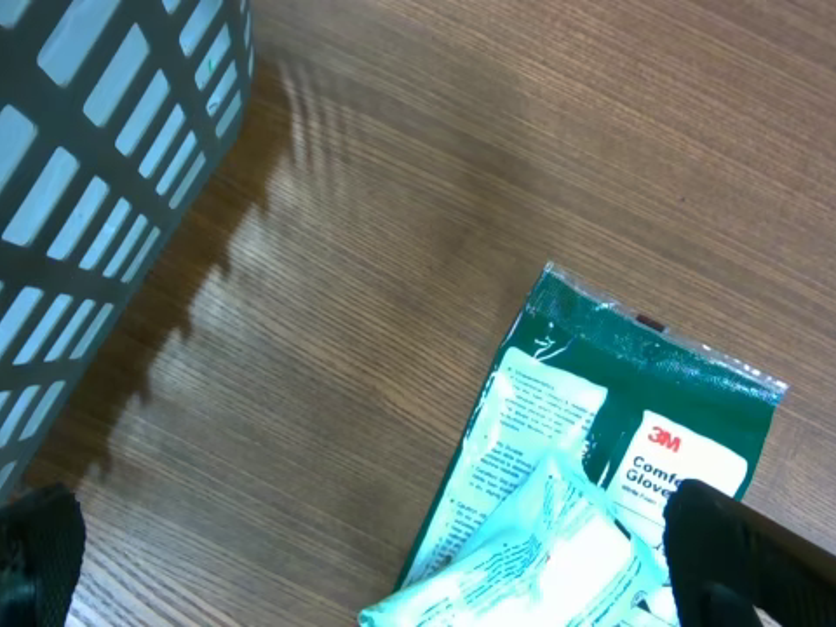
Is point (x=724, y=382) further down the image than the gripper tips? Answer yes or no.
No
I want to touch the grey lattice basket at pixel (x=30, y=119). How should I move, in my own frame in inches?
Left by 2.9 inches / up by 2.2 inches / forward by 2.2 inches
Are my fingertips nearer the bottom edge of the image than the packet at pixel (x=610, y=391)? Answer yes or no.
Yes
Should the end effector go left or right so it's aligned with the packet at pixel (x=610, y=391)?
Right
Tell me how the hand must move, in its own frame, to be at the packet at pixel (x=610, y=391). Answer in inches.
Right by 4.4 inches / down by 3.2 inches / forward by 6.2 inches
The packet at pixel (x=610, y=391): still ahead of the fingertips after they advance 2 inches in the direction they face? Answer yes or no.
Yes
